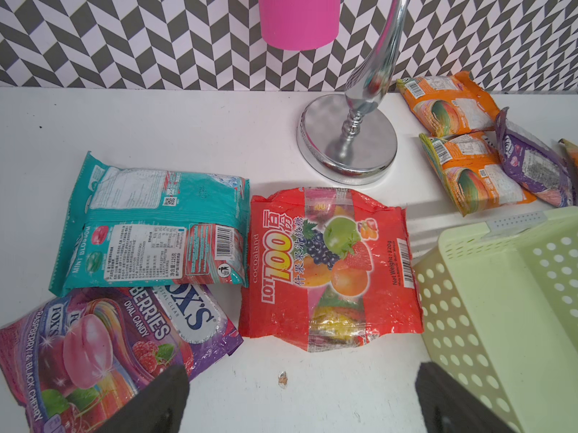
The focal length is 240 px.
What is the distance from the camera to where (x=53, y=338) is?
0.634ft

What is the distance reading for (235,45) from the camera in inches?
13.55

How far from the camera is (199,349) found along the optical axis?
0.20m

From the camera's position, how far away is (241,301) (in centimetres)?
23.8

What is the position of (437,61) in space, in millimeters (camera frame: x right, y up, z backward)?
(256, 251, -435)

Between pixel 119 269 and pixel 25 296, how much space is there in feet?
0.33

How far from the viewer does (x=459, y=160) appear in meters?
0.35

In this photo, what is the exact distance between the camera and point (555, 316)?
0.29 metres

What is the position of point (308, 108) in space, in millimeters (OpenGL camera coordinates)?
(29, 145, -360)

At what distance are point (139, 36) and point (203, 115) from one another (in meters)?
0.11

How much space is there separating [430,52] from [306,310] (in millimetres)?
452

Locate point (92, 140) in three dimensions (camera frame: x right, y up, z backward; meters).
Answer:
(-0.247, 0.089, -0.312)

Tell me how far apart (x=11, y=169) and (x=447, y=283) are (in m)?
0.47

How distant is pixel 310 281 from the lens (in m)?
0.22

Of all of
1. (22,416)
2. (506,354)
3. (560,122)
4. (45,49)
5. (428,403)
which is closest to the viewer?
(428,403)

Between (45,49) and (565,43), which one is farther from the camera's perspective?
(565,43)

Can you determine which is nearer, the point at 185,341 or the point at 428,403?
the point at 428,403

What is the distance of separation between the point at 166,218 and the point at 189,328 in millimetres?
100

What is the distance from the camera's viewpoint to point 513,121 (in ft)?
1.58

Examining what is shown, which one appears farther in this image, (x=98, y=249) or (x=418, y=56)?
(x=418, y=56)

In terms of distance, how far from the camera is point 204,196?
25.9 cm

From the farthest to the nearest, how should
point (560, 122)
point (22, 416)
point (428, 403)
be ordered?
1. point (560, 122)
2. point (22, 416)
3. point (428, 403)

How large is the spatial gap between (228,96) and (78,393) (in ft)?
1.21
